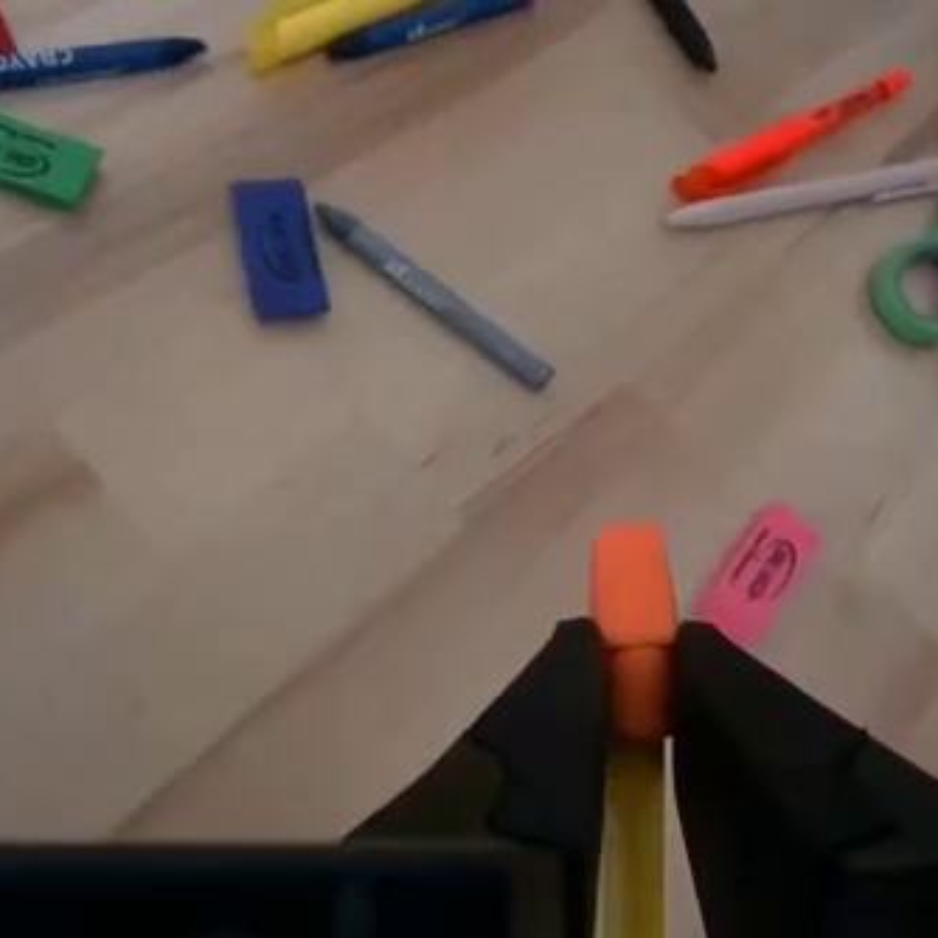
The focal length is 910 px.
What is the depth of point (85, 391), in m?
0.24
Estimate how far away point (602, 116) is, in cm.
32.9
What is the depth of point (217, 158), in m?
0.27
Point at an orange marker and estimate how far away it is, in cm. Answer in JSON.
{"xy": [633, 608], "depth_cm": 10.3}
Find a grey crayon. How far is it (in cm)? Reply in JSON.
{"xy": [484, 335], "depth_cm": 27.6}
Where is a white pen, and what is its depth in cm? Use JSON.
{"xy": [897, 181], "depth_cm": 36.0}
